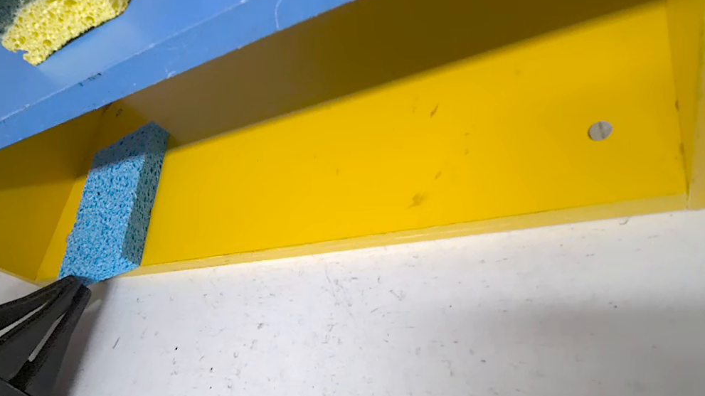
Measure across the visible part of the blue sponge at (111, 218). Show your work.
True size ~ 12.3 cm
Edge pixels: (97, 281), (130, 134)
Size in the image = sqrt((130 - 97)**2 + (281 - 134)**2) = 151 px
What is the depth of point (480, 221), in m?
0.229
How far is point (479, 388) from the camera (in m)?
0.211
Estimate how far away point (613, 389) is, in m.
0.185
